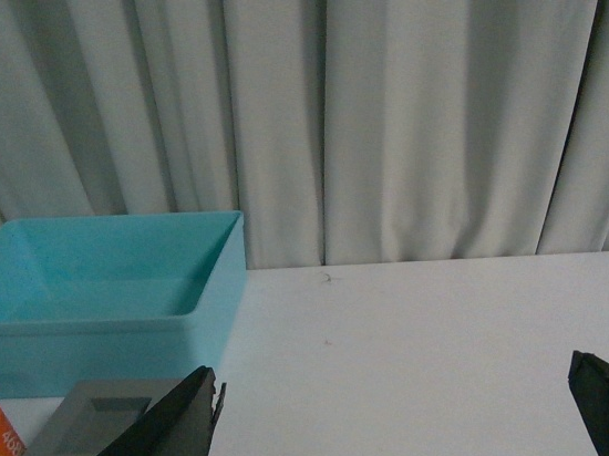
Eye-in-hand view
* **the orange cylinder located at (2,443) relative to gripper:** 26.8 cm left, then 21.4 cm down, then 14.8 cm forward
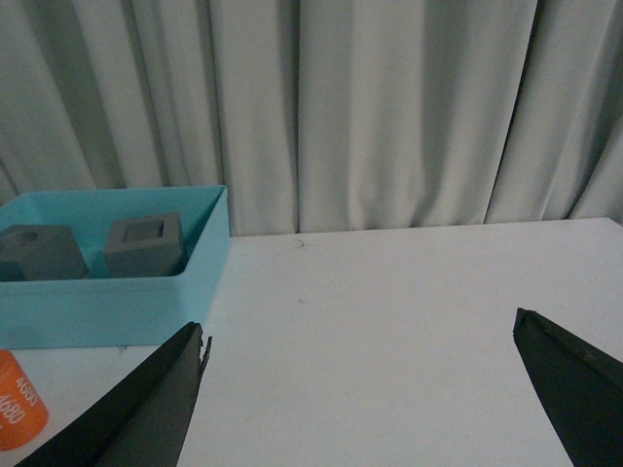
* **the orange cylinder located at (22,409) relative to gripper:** 26.7 cm left, then 23.5 cm down, then 14.4 cm forward
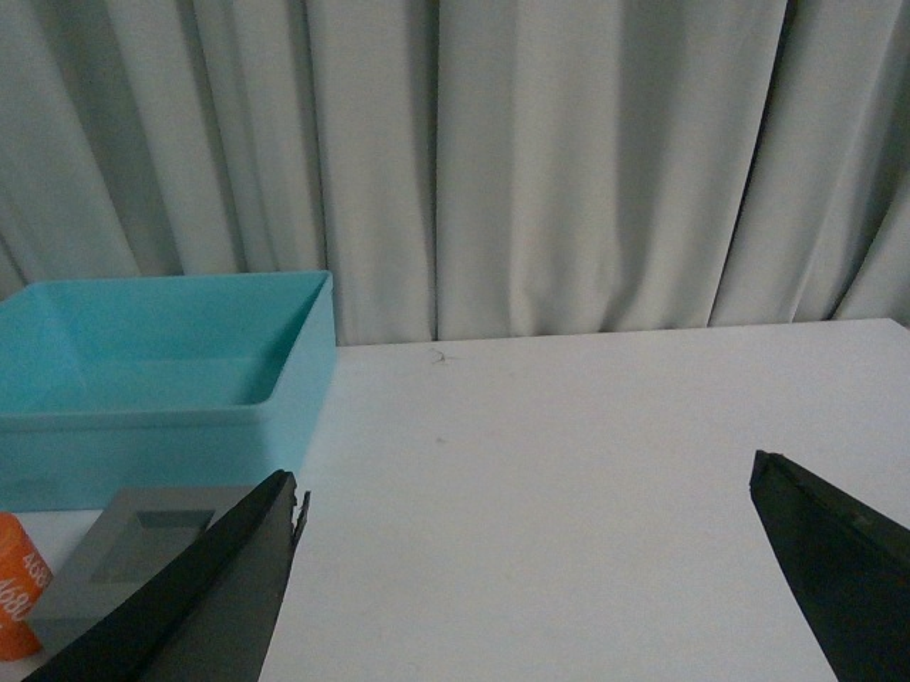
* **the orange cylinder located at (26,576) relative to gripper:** 26.7 cm left, then 21.8 cm down, then 14.7 cm forward
